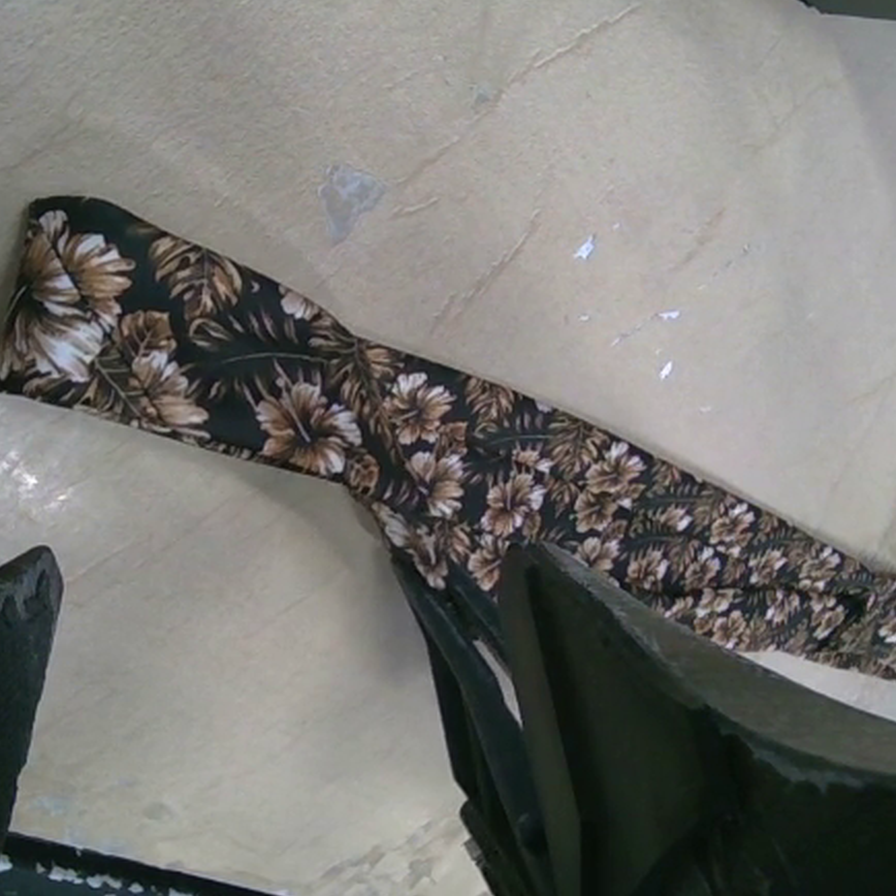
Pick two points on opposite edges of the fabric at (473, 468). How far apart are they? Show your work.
True size ≈ 6.0 cm
Edges: (426, 576), (510, 388)
Size in the image = sqrt((510 - 426)^2 + (576 - 388)^2) = 206 px
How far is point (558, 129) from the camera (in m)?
0.229
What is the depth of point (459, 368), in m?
0.249
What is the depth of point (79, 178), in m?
0.170
